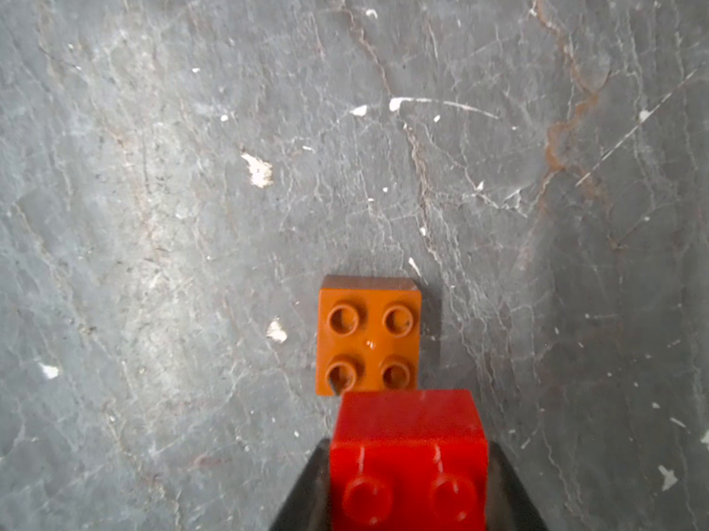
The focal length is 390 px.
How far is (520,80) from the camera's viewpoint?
0.420 feet

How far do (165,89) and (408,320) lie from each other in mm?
103

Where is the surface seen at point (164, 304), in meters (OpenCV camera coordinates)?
(-0.061, 0.011, 0.143)

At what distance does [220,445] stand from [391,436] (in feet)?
0.301

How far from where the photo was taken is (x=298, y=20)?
0.419 feet

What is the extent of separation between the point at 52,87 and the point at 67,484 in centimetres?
12.2

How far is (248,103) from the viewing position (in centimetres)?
13.2

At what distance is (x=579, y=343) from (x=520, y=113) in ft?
0.277

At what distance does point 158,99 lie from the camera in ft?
0.437

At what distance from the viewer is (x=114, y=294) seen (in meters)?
0.143

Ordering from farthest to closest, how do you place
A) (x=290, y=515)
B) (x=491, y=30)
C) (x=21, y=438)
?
(x=21, y=438) > (x=491, y=30) > (x=290, y=515)

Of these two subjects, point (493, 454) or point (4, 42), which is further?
point (4, 42)

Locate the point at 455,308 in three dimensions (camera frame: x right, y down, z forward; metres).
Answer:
(0.038, 0.014, 0.141)

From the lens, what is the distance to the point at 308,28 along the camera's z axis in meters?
0.128

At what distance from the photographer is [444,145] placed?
13.2 cm

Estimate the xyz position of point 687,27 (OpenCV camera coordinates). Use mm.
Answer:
(124, -82, 123)

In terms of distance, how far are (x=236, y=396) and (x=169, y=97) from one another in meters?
0.096

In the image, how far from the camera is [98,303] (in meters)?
0.144

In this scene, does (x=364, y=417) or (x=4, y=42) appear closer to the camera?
(x=364, y=417)

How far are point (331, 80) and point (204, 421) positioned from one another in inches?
4.62

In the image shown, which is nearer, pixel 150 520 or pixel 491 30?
pixel 491 30

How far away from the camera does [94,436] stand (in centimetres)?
15.1

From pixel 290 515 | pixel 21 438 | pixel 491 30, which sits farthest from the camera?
pixel 21 438
